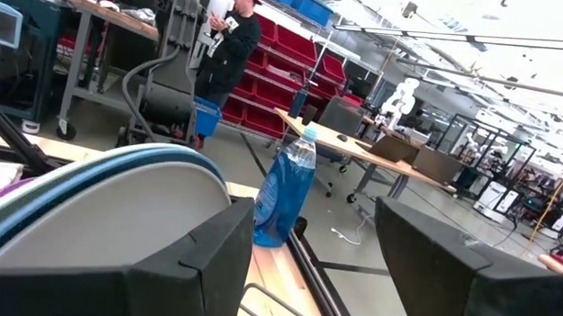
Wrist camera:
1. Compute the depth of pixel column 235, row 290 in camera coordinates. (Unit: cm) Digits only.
8.6
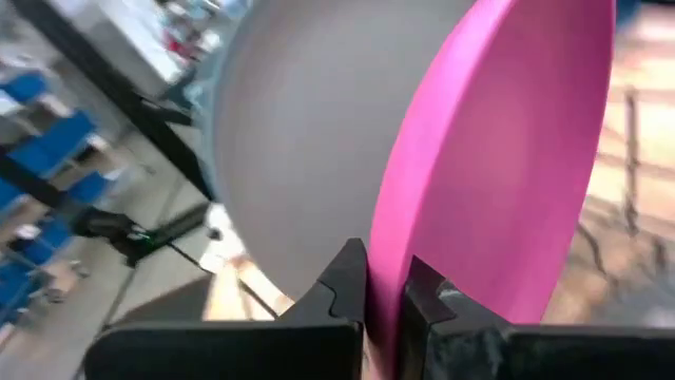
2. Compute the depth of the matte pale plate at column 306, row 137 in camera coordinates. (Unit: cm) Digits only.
19.1
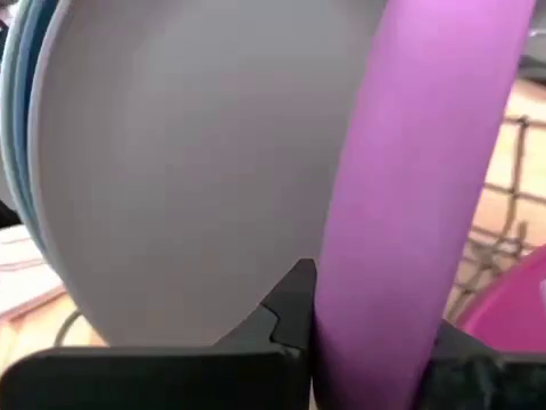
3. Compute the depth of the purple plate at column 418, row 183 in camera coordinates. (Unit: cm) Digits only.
5.2
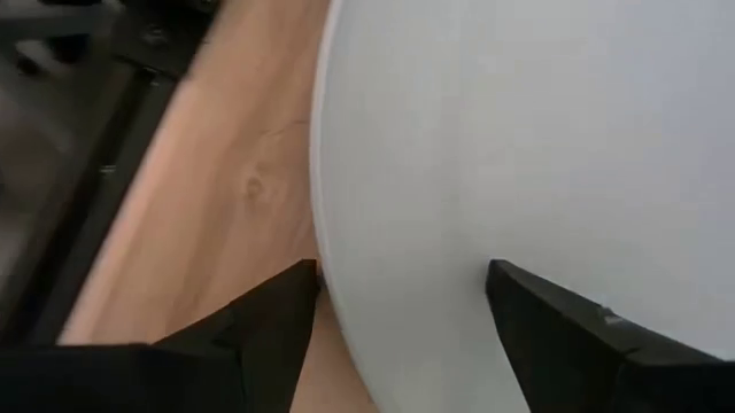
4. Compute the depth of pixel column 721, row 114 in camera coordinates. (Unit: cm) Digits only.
11.8
